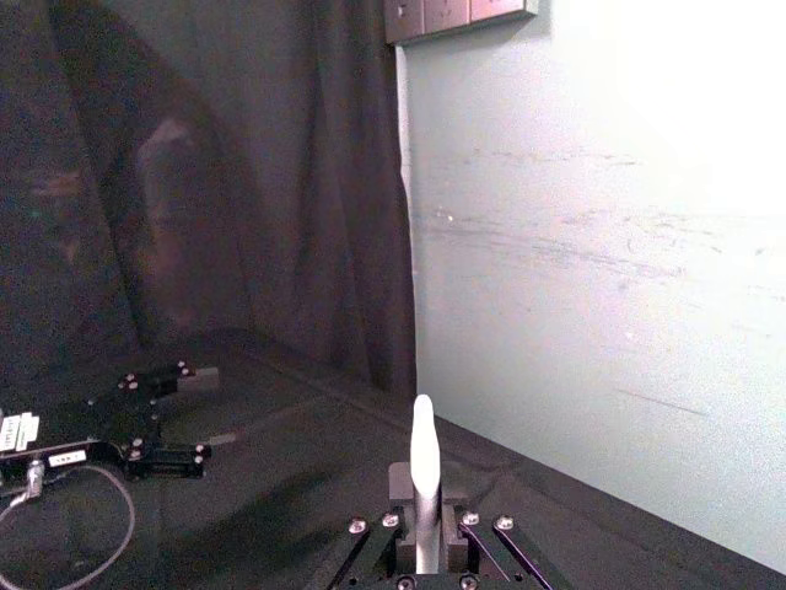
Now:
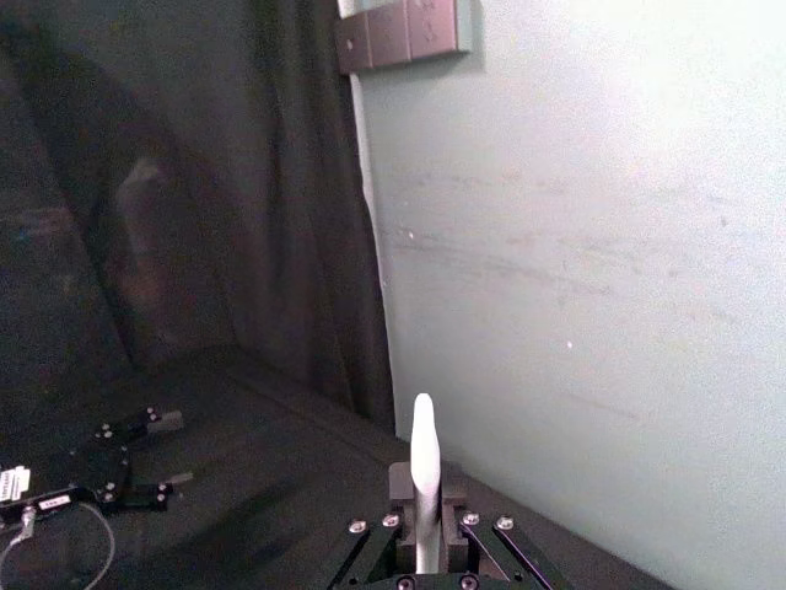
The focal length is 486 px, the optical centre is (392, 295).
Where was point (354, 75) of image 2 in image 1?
[400, 47]
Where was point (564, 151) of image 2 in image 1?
[637, 119]
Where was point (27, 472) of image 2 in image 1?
[35, 420]
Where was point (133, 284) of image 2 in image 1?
[150, 250]
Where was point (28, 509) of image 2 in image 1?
[35, 463]
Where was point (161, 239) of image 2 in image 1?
[184, 202]
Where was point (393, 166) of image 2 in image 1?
[435, 144]
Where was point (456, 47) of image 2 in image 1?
[523, 8]
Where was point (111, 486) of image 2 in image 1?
[138, 442]
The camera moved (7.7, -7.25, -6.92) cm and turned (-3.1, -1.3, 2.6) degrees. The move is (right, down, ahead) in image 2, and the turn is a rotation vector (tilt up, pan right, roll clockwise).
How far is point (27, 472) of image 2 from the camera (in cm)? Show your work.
In image 1: (35, 420)
Lens distortion: small
With the camera's turn undone = (35, 420) rotated by (3.1, 1.3, -2.6) degrees = (61, 406)
Shift in y = 406 − 472 = -66 px
Pixels from centre = 406 − 295 = 111 px
Depth = (focal length × move down − pixels from centre × move ahead) ÷ shift = (486 × (-7.25) − 111 × (-6.92)) ÷ (-66) = (-3523.5 − (-768.12)) ÷ (-66) = -2755.38 ÷ (-66) = 41.7 cm
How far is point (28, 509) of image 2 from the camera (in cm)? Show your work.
In image 1: (35, 463)
Lens distortion: small
With the camera's turn undone = (35, 463) rotated by (3.1, 1.3, -2.6) degrees = (65, 447)
Shift in y = 447 − 509 = -62 px
Pixels from centre = 447 − 295 = 152 px
Depth = (focal length × move down − pixels from centre × move ahead) ÷ shift = (486 × (-7.25) − 152 × (-6.92)) ÷ (-62) = (-3523.5 − (-1051.84)) ÷ (-62) = -2471.66 ÷ (-62) = 39.9 cm
